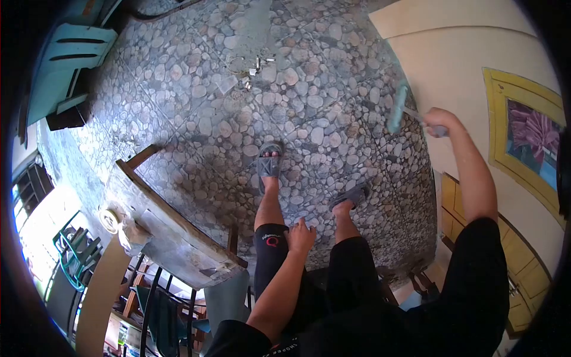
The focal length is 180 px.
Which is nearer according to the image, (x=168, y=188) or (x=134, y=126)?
(x=134, y=126)

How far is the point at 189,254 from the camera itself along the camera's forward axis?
0.750m

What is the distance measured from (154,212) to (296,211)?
2.678ft

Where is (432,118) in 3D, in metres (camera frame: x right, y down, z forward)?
(0.340, -0.134, 0.334)

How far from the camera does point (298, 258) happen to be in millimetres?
463

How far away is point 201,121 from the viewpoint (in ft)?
2.627

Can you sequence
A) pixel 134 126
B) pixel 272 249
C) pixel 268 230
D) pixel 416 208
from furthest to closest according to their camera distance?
pixel 416 208 > pixel 134 126 > pixel 268 230 > pixel 272 249

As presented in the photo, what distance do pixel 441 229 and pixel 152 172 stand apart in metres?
2.967

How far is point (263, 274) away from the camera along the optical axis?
1.514 ft

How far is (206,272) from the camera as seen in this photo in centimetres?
82.9

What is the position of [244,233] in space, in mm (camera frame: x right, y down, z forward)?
(-324, 401, 1151)

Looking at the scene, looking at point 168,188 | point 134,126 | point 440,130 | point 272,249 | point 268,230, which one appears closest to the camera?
point 440,130

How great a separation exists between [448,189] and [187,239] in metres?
2.040

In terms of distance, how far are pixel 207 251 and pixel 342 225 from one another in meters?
0.709

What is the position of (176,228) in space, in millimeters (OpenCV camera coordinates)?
(-510, 238, 660)

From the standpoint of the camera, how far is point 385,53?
774 millimetres

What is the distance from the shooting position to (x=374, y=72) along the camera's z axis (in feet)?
2.704

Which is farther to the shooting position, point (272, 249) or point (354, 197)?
point (354, 197)

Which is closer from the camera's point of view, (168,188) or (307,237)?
(307,237)

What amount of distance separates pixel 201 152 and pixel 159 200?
35.4 centimetres

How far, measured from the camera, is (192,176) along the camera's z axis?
92.2cm

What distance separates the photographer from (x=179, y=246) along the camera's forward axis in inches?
28.33

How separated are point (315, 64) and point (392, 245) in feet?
5.909
